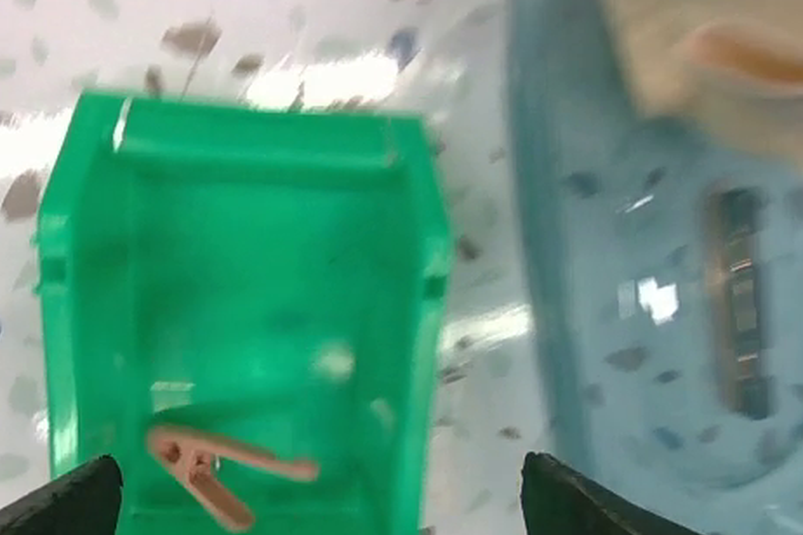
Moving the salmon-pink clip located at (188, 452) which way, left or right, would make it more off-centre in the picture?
Left
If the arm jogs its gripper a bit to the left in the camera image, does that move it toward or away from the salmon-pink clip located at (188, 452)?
Toward
